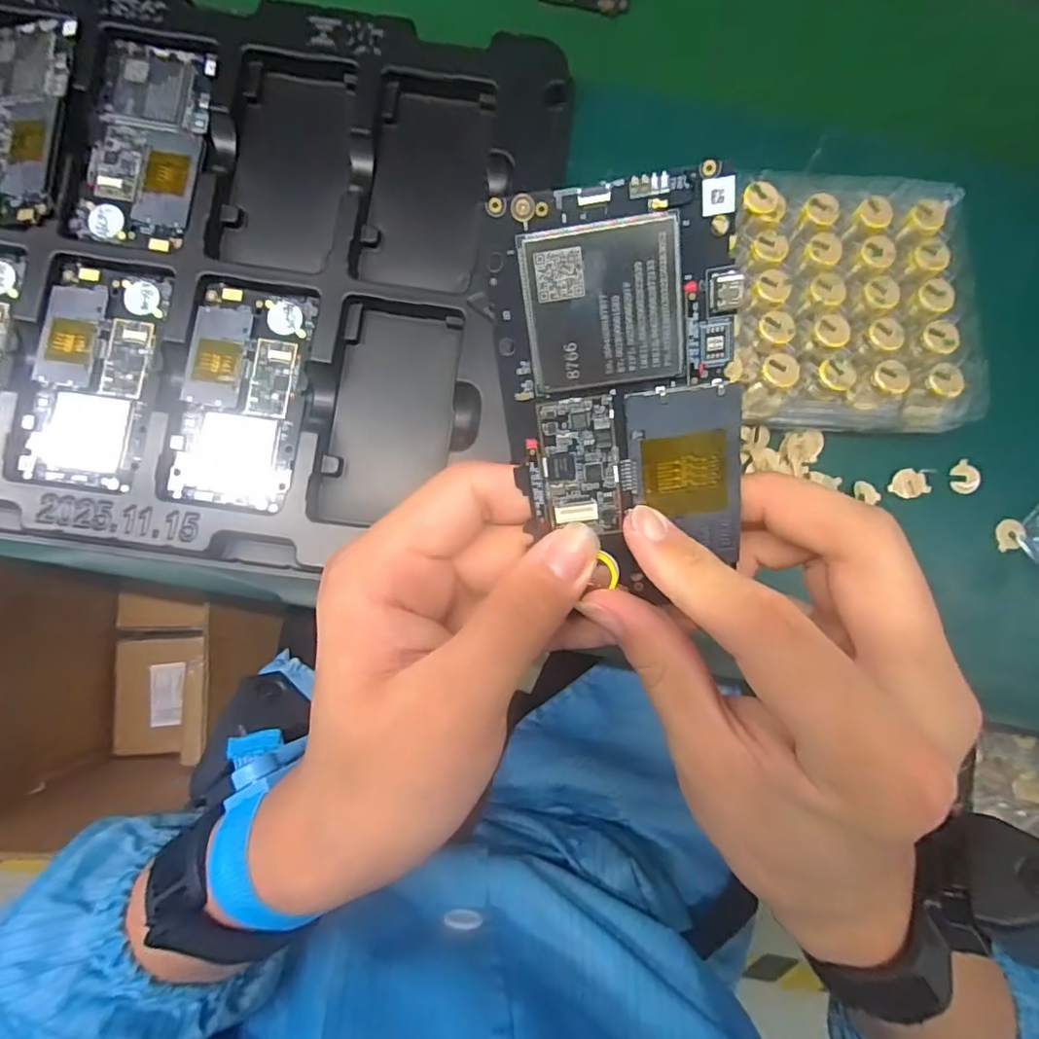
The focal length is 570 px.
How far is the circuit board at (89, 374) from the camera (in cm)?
32.7
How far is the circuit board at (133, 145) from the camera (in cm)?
33.8
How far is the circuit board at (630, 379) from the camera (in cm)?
16.7
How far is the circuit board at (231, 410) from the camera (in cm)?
33.0
